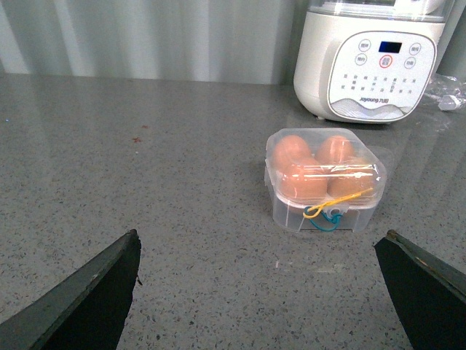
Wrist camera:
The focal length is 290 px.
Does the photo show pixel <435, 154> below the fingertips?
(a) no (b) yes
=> a
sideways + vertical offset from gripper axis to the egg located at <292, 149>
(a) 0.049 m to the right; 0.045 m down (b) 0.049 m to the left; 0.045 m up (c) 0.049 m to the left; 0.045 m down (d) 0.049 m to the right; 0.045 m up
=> a
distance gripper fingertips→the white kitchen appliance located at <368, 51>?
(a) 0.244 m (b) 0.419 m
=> b
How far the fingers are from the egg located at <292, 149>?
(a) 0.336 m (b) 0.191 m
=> b
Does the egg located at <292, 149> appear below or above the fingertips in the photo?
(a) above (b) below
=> a
